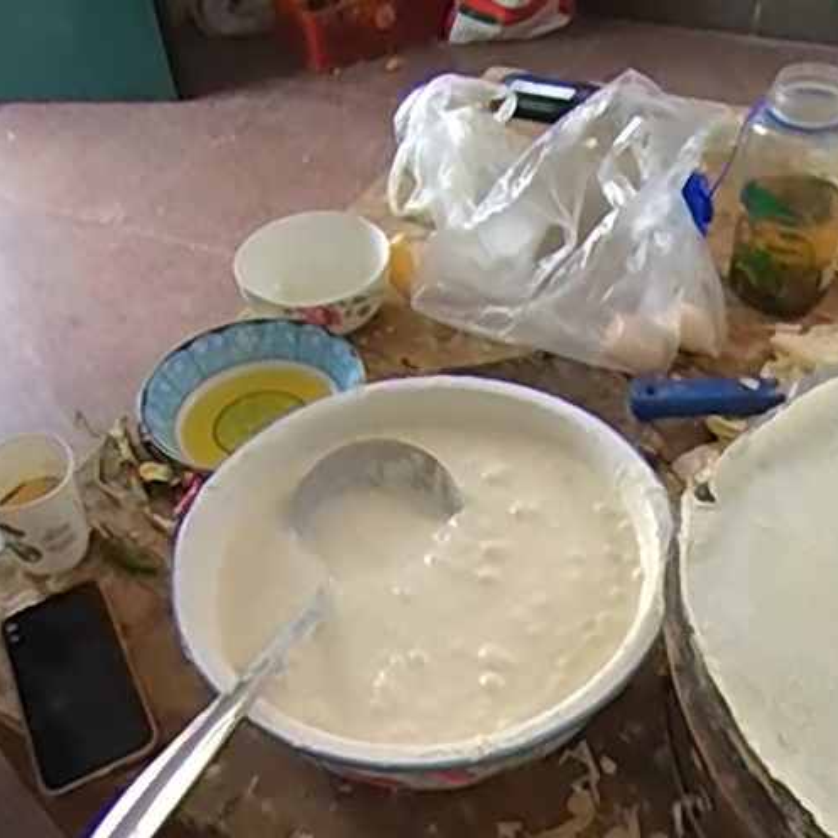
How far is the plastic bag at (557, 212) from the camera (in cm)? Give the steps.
Opposite edges: (410, 296), (724, 296)
Physical size ≈ 27.9 cm
Size in pixels = 724 − 410 = 314 px
Focal length ≈ 1050 px
Depth = focal length × physical size / size in pixels = 1050 × 27.9 / 314 = 93.3 cm
